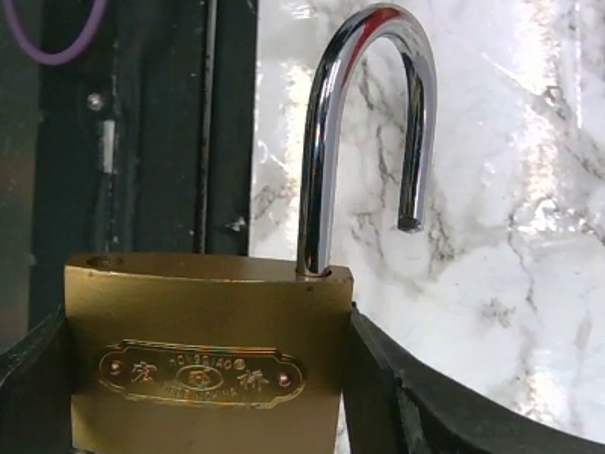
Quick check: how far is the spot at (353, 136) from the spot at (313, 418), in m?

0.236 meters

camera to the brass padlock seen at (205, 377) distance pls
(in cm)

13.4 centimeters

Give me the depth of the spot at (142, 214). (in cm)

38.2 centimeters

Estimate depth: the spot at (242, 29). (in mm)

379 millimeters

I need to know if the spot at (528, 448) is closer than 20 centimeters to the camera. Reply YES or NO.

YES

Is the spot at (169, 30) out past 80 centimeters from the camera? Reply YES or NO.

NO

